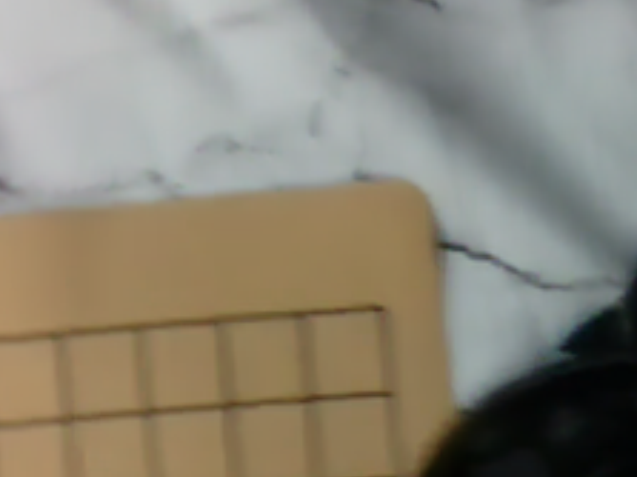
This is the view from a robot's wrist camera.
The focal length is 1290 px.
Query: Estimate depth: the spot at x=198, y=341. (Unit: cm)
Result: Maybe 36.1 centimetres.
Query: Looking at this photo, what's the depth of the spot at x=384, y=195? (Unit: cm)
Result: It's about 35.4 centimetres away.
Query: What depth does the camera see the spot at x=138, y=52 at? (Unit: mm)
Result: The spot at x=138, y=52 sits about 361 millimetres away.
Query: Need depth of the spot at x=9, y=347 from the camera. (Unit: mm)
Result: 366 millimetres or so.
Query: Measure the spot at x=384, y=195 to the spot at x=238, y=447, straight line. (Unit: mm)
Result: roughly 81 millimetres
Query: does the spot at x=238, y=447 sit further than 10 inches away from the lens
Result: Yes.
